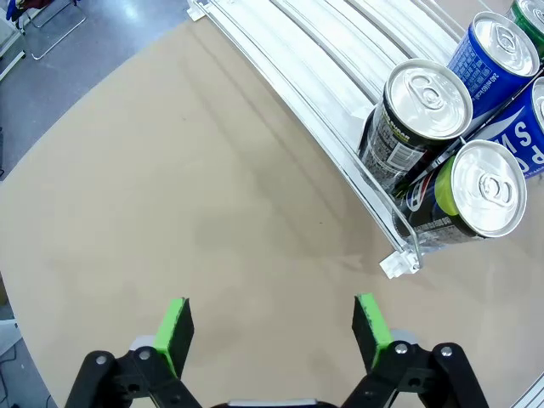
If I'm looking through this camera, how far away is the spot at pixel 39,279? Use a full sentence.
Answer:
The distance from the camera to the spot at pixel 39,279 is 11.4 inches.
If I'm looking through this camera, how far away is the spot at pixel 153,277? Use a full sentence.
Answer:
The distance from the camera to the spot at pixel 153,277 is 10.7 inches.
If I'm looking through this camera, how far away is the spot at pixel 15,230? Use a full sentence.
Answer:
The distance from the camera to the spot at pixel 15,230 is 12.0 inches.
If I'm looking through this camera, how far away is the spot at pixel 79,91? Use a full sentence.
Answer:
The distance from the camera to the spot at pixel 79,91 is 55.7 inches.
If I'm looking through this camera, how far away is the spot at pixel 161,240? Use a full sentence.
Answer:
The distance from the camera to the spot at pixel 161,240 is 10.9 inches.
